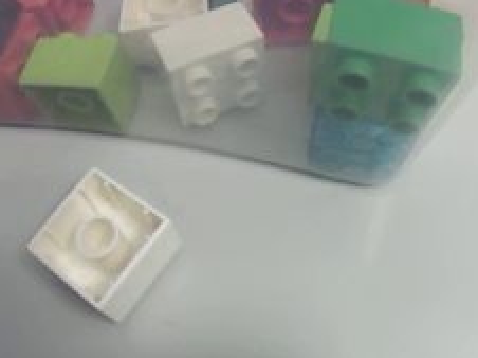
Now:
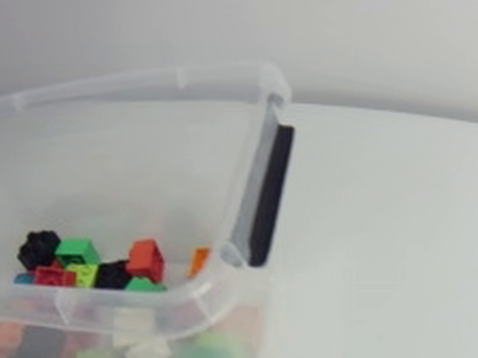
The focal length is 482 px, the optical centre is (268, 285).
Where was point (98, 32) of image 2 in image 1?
out of view
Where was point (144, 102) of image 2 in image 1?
out of view
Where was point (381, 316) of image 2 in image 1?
out of view
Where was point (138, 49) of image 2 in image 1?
out of view
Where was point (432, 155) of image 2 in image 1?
out of view
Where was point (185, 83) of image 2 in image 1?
out of view
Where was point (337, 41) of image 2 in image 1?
out of view
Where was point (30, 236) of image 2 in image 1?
out of view
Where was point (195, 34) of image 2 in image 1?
out of view
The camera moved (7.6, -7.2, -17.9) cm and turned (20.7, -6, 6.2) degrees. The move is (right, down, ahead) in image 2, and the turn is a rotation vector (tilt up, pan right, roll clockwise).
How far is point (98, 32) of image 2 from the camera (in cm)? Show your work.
Match in image 1: out of view, so can't triangulate
Depth by eye ~ 55.0 cm
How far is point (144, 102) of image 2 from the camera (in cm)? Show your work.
Match in image 1: out of view, so can't triangulate
Depth by eye ~ 30.7 cm
